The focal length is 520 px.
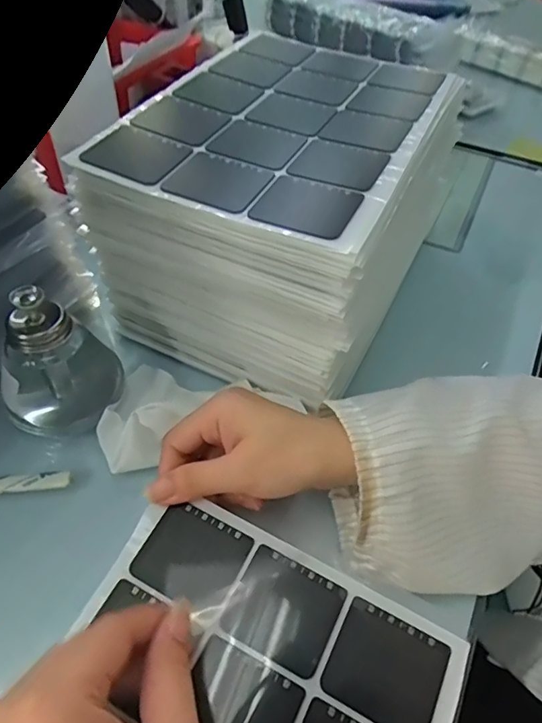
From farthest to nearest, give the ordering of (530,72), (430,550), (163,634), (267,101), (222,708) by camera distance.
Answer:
1. (530,72)
2. (267,101)
3. (430,550)
4. (222,708)
5. (163,634)

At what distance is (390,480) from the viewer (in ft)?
0.887

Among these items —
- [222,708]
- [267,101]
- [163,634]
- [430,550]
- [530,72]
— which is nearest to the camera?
[163,634]

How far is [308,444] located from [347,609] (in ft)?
0.299

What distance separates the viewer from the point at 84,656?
0.193 meters

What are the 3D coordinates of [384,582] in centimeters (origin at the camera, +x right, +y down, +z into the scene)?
(6.6, 12.8, 29.8)

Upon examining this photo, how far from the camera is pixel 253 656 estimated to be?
0.264 m

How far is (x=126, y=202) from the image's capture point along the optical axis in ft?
1.060

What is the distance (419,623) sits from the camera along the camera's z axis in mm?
275

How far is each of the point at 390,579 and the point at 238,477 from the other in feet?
0.349

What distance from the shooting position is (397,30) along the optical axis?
2.108 ft

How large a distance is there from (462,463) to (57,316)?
0.873ft

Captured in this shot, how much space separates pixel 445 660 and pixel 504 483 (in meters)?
0.101

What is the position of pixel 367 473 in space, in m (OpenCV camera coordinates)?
(0.050, 0.059, 0.268)

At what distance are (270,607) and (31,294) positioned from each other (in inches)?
9.16

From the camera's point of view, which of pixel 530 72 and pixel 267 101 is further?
pixel 530 72

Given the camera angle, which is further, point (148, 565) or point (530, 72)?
point (530, 72)

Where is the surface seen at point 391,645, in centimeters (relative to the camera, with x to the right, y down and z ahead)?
(6.3, 14.9, 26.9)

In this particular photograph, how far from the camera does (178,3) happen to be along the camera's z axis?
69.4 centimetres

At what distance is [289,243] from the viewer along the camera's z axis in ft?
0.941

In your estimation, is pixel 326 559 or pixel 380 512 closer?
pixel 380 512

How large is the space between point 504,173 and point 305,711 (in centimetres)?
62.7

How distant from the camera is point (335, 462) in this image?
0.967 feet
